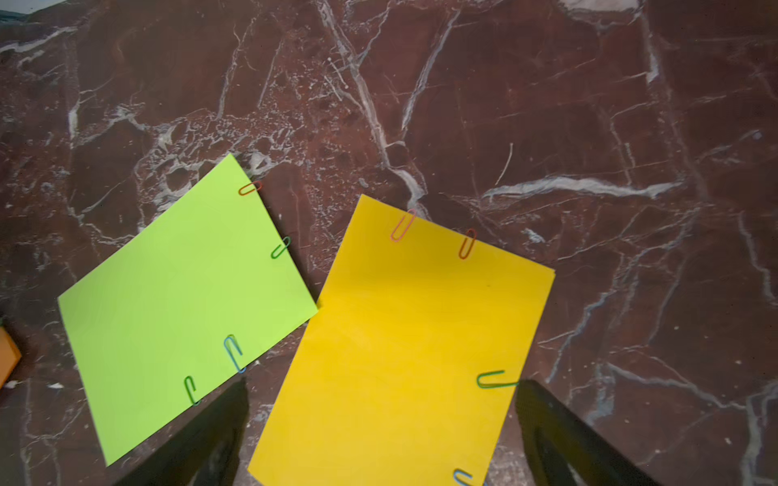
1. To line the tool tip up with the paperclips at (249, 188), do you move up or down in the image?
up
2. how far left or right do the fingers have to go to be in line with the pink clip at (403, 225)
right: 1.5 centimeters
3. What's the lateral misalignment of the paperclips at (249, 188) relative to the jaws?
left: 11.9 centimeters
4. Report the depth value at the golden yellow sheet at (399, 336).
20.0 centimeters
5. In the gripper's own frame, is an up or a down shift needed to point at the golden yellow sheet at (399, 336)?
down
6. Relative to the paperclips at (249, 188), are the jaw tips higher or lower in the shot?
lower
